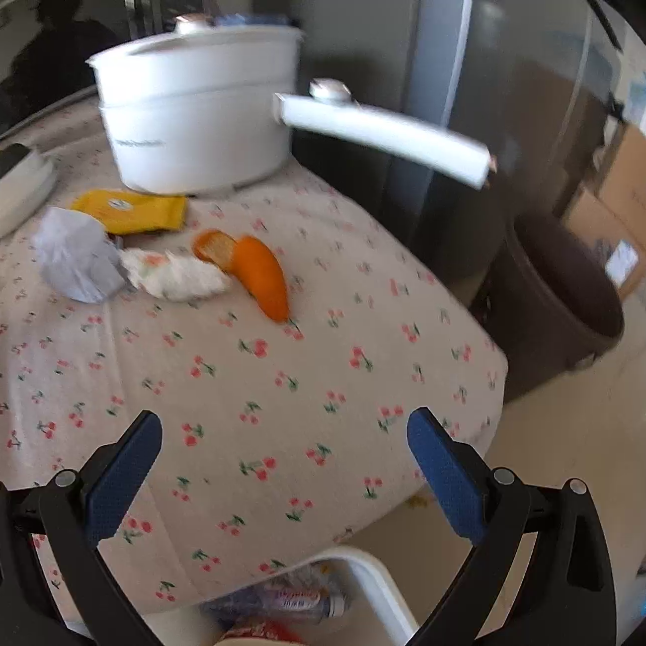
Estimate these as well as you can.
[INFO] distance the crumpled pale blue paper at pixel x=76, y=261 to the long handle at pixel x=398, y=135: 10.8 inches
[INFO] farther from viewpoint the long handle vs the yellow wrapper: the yellow wrapper
[INFO] the crumpled white tissue width across: 1.3 inches
